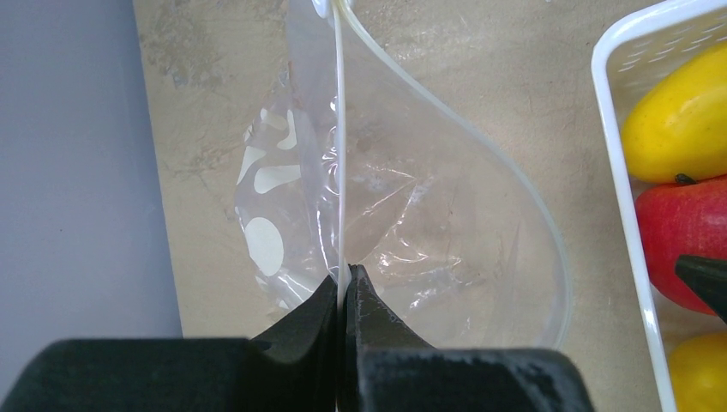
farther from viewpoint point <205, 257> vs the bag seen at <429, 223>:
point <205, 257>
farther from viewpoint point <171, 40> vs point <465, 297>:
point <171, 40>
farther from viewpoint point <612, 136> vs point <109, 18>:
point <109, 18>
point <267, 254> distance to camera:
37.9 cm
